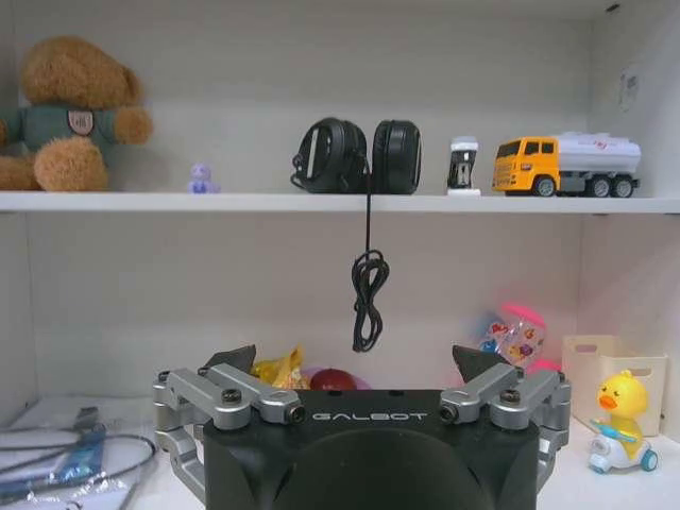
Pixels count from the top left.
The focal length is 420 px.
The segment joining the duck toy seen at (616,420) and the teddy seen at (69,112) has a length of 82.6 centimetres.
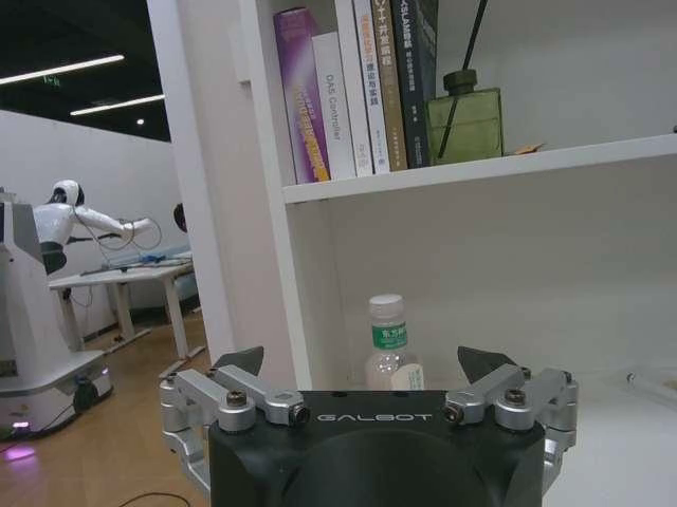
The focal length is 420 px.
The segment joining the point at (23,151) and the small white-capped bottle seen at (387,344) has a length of 434.4 centimetres.
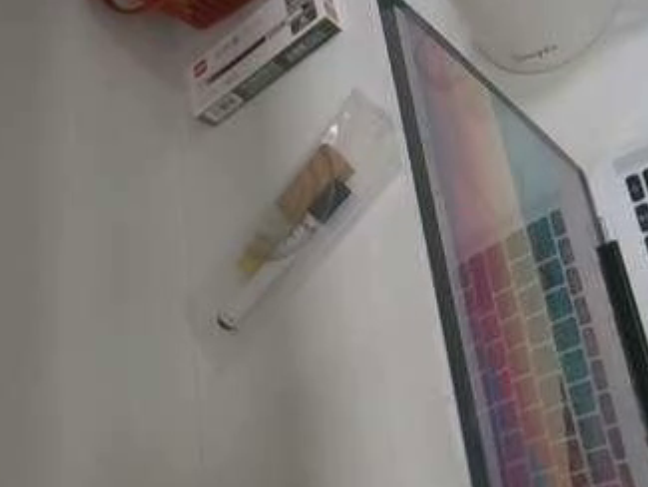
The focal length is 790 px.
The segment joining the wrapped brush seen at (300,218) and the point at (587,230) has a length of 22.7 centimetres.
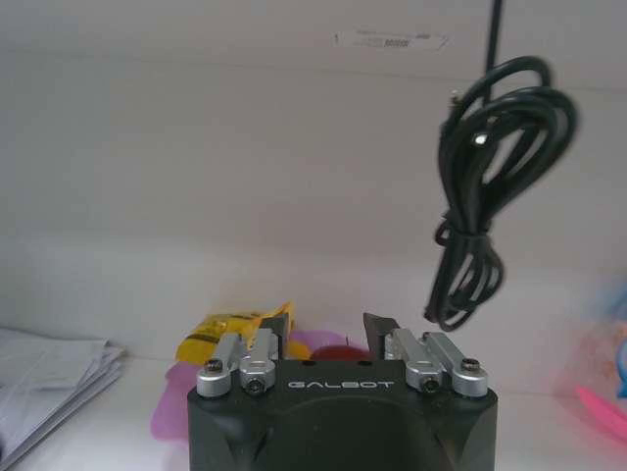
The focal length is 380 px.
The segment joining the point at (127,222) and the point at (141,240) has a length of 2.8 centimetres.
